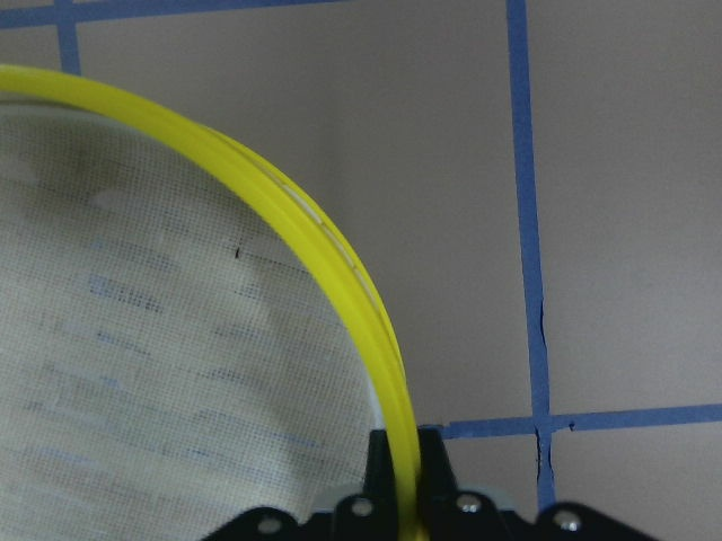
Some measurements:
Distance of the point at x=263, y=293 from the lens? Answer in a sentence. It's about 20.7 centimetres away.
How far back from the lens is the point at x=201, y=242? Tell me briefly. Around 20.6 centimetres.
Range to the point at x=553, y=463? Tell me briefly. Depth: 28.8 centimetres.
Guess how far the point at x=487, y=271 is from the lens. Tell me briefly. Estimated at 27.9 centimetres.
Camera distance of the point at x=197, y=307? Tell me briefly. Roughly 21.4 centimetres from the viewpoint.
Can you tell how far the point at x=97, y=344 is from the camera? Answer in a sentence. It's roughly 22.1 centimetres from the lens.
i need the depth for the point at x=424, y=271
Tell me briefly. 28.0 centimetres from the camera.
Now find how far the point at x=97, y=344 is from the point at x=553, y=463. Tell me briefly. Around 24.0 centimetres.
